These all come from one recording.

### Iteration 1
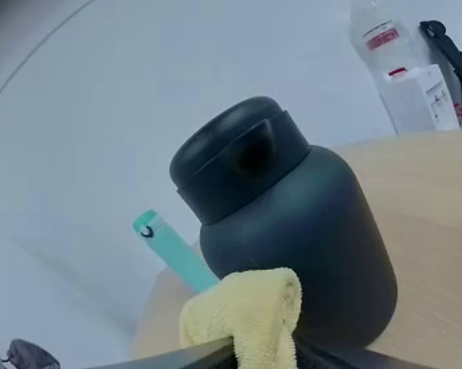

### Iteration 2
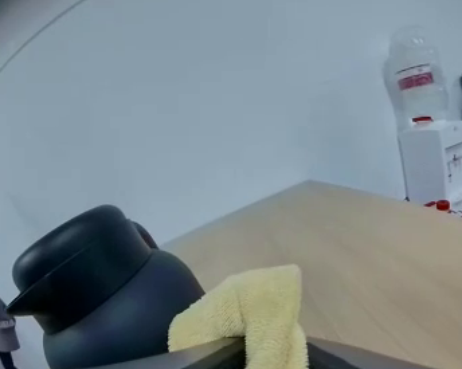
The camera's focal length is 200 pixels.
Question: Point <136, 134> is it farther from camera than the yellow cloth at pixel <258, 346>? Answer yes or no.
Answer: Yes.

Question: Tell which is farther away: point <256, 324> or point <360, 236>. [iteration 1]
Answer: Point <360, 236>.

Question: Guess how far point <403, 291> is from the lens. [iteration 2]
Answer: ~171 mm.

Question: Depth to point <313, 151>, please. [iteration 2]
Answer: ~1006 mm.

